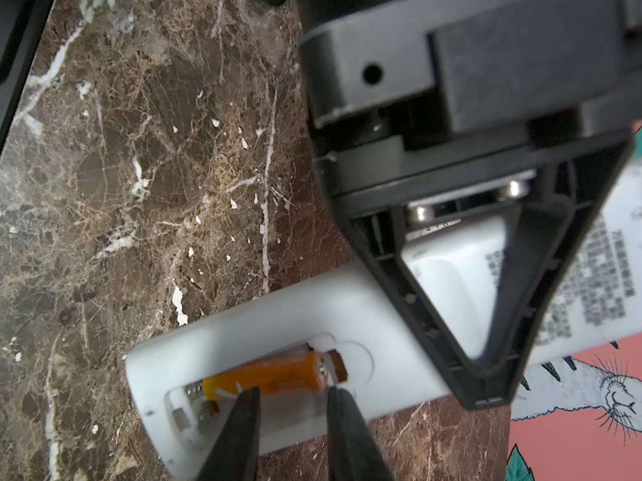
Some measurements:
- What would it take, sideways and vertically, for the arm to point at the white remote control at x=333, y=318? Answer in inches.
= right 0.6; up 0.6
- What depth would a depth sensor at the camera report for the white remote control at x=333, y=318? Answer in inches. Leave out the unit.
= 4.1
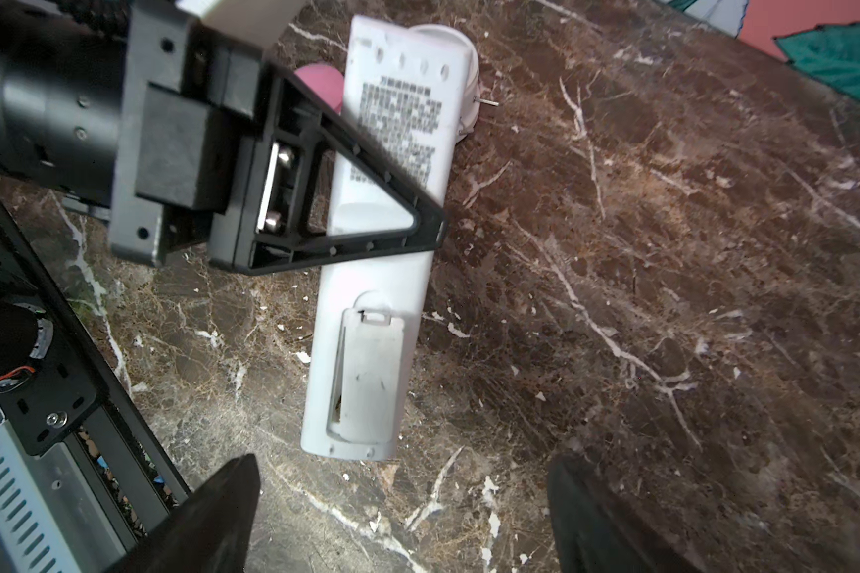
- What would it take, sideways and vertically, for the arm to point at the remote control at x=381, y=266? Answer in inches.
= left 0.3; up 1.2
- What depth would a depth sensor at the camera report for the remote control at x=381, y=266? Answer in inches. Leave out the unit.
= 5.7
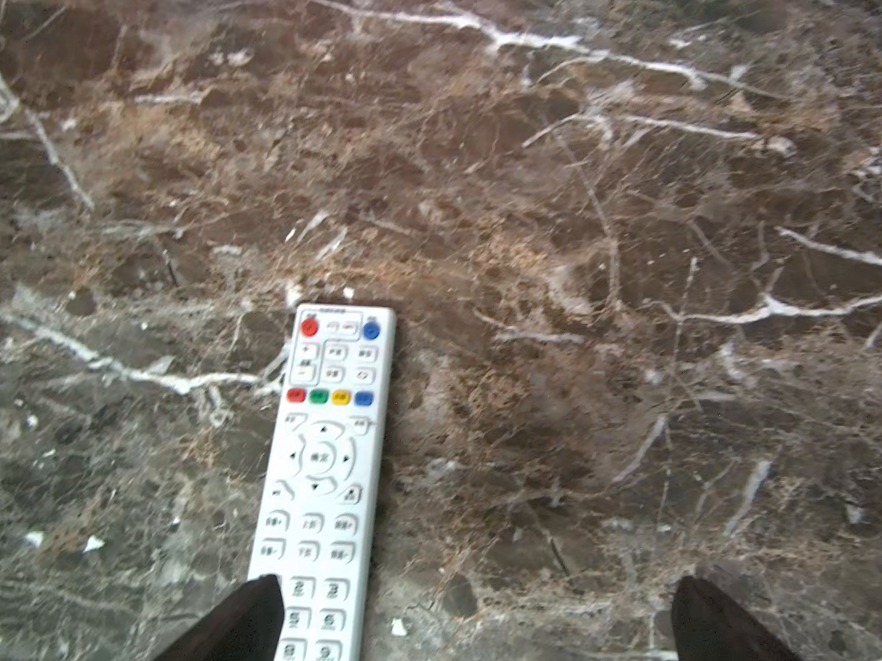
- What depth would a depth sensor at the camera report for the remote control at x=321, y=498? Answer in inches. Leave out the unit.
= 7.1
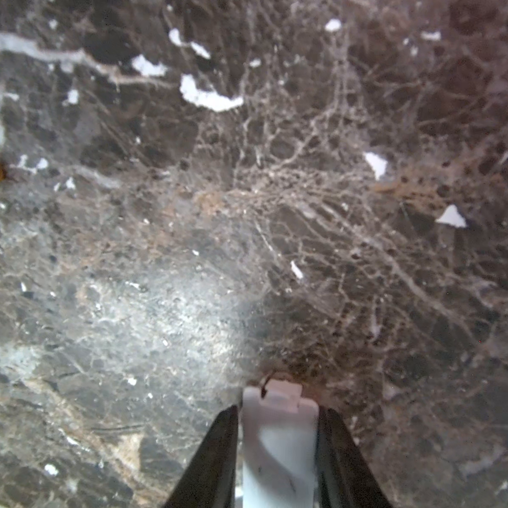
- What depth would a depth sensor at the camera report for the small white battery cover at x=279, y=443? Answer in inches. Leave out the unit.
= 3.5
